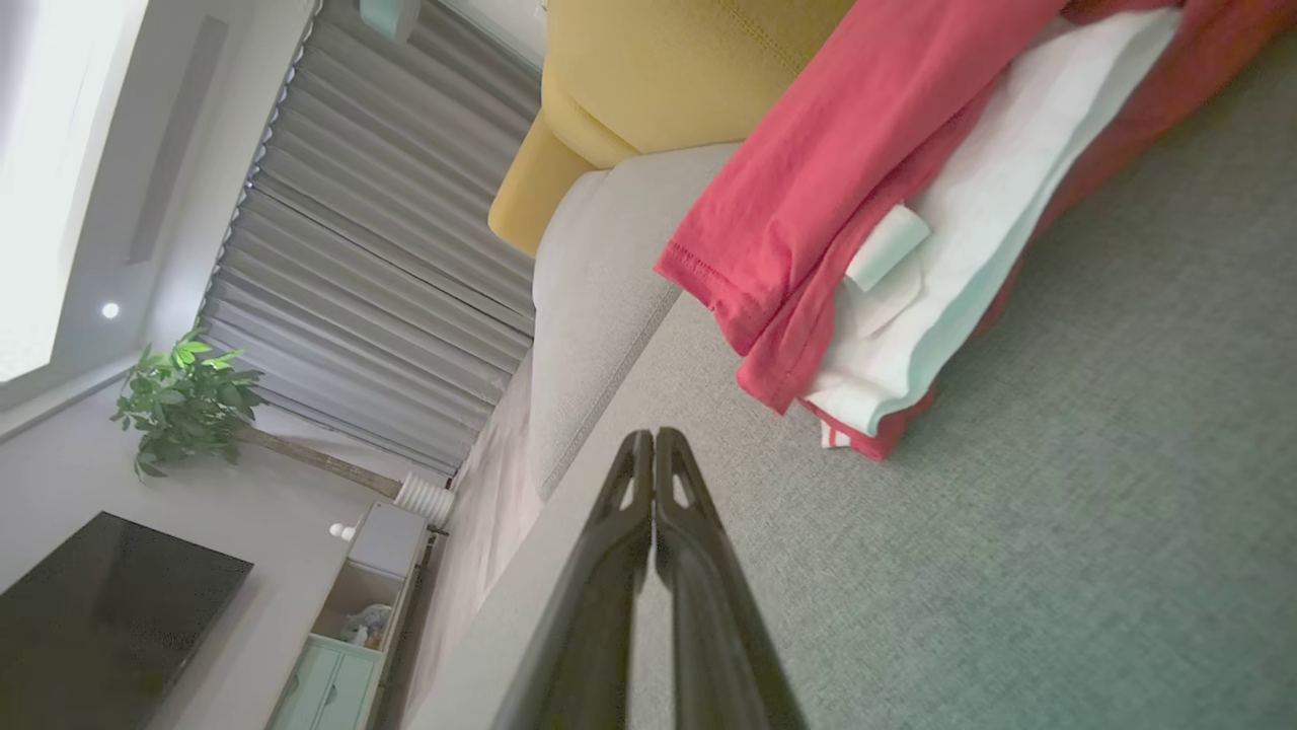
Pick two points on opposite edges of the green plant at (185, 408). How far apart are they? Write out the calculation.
Real size: about 75.9 cm
Opposite edges: (155, 476), (212, 351)
Apparent size = sqrt((212 - 155)^2 + (476 - 351)^2) = 137 px
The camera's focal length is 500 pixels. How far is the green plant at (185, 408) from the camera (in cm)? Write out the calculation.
Distance = focal length * real size / apparent size = 500 * 75.9 / 137 = 277.0 cm
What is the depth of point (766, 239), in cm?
18.9
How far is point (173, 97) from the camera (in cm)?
247.6
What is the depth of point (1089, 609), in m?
0.109
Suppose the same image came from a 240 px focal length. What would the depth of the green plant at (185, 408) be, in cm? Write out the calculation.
Distance = focal length * real size / apparent size = 240 * 75.9 / 137 = 133.0 cm
